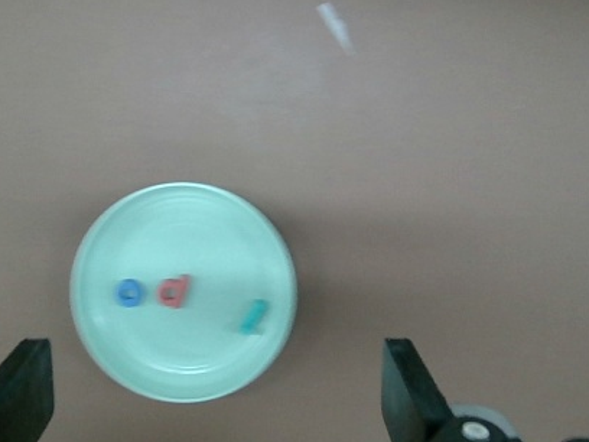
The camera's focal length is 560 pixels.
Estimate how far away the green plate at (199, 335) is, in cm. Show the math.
True size ≈ 20.2 cm
Edge pixels: (71, 293), (295, 293)
Size in the image = 295 - 71 = 224 px
Distance from the camera = focal length * true size / size in the image = 560 * 20.2 / 224 = 50.5 cm
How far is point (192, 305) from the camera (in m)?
0.520
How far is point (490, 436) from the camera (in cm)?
10.1
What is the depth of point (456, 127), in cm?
51.6
